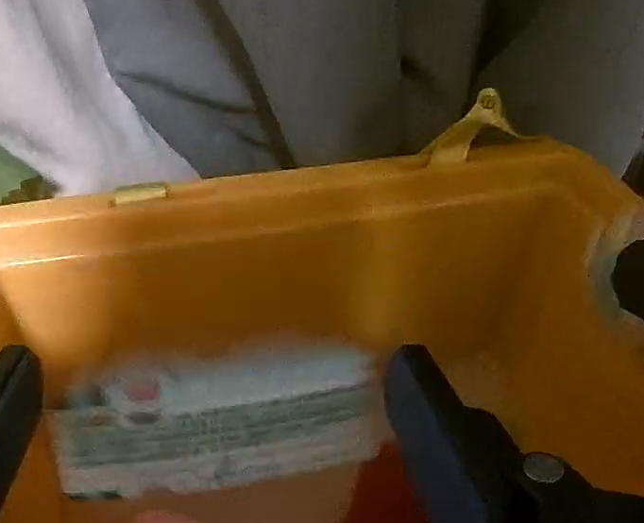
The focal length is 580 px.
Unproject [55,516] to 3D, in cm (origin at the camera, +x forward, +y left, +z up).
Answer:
(20.7, 10.5, -11.0)

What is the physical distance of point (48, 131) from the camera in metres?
0.231

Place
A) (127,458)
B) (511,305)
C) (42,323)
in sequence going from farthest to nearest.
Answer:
(511,305) → (127,458) → (42,323)

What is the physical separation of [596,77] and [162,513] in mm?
282

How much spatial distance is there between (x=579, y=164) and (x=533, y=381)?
11.9cm

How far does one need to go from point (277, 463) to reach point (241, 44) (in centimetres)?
18.9

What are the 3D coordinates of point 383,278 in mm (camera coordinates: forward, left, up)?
(258, -28, -8)

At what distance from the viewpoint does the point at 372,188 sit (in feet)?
0.765

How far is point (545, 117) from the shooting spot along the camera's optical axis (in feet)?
0.912

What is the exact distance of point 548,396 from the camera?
29.1 cm

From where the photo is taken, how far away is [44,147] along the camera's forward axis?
0.235 metres

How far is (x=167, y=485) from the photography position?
227mm

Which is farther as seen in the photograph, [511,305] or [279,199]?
[511,305]

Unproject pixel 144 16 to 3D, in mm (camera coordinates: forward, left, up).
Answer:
(262, 86, 123)

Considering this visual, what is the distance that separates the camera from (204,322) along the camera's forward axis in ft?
0.777

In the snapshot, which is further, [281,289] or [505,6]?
[505,6]

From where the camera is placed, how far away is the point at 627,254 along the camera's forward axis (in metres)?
0.148

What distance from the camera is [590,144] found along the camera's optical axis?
0.289 meters

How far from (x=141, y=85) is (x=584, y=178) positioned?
237 mm

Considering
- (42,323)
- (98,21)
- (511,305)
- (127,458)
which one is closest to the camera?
(42,323)

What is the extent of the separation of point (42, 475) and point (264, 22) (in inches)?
8.26

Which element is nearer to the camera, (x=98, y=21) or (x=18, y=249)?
(x=18, y=249)

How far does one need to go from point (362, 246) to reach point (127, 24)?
0.536 feet
